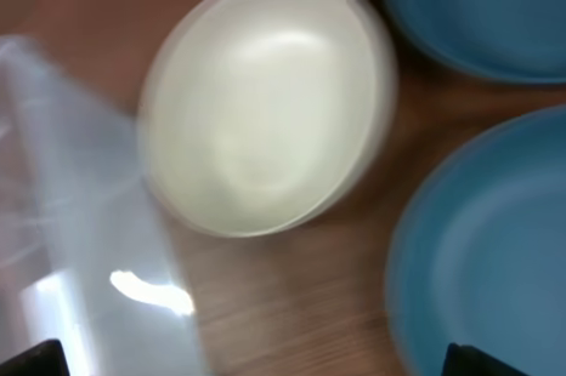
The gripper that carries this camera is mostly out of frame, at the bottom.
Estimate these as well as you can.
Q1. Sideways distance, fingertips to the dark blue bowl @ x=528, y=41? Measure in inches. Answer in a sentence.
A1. The left/right gap between the gripper fingers and the dark blue bowl @ x=528, y=41 measures 7in right.

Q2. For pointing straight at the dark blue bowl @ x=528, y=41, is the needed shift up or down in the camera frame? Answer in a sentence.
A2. Seen from the hand camera, aiming at the dark blue bowl @ x=528, y=41 calls for a shift up.

